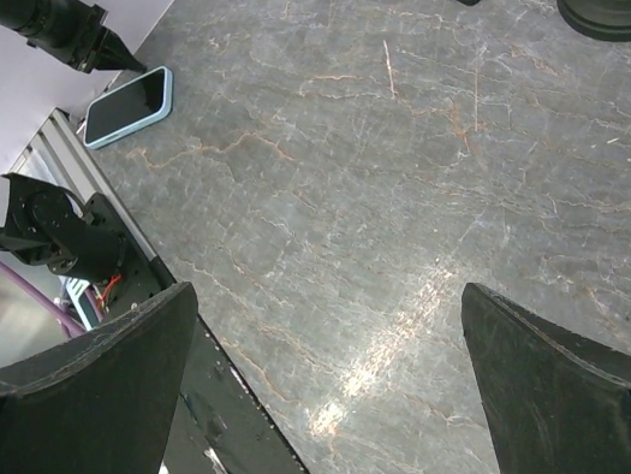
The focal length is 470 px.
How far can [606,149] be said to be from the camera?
1.111 ft

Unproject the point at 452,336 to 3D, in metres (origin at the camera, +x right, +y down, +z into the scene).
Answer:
(0.106, 0.077, 0.361)

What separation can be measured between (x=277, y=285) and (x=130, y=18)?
481 millimetres

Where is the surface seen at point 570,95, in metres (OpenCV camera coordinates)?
(0.203, -0.112, 0.361)

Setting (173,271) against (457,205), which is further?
(173,271)

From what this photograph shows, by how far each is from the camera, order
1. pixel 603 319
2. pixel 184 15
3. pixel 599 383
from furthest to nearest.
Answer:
pixel 184 15, pixel 603 319, pixel 599 383

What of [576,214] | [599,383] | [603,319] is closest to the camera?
[599,383]

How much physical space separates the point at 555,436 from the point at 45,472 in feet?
0.288

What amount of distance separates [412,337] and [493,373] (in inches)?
10.32

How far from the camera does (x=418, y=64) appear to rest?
43.7cm

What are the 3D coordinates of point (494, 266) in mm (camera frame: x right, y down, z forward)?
(139, 23, 358)

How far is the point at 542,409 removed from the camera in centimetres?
9.2

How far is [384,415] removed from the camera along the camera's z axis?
37.2cm

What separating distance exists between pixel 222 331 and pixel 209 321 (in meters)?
0.021

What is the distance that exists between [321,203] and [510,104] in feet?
0.619

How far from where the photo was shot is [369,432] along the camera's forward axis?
1.227 ft

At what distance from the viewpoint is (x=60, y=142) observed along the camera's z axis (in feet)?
2.302

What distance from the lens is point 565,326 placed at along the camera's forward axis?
12.78 inches

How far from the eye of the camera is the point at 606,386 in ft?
0.230

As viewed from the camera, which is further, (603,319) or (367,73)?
(367,73)

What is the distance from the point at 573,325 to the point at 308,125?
0.999 feet

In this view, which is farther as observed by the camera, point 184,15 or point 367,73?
point 184,15

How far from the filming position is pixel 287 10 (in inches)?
21.32
